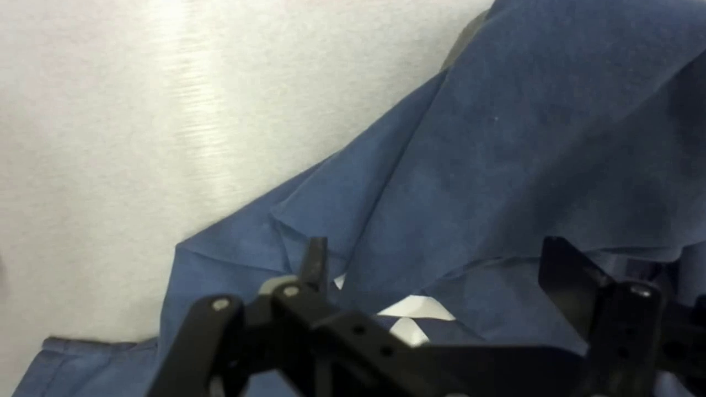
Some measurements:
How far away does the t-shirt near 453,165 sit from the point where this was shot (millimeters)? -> Around 187 millimeters.
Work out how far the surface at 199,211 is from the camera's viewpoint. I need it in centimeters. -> About 23 centimeters from the camera.
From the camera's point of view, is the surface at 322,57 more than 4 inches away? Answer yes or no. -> yes
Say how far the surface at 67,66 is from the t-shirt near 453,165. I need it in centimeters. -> ~21 centimeters
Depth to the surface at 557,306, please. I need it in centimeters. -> It's roughly 15 centimeters from the lens.
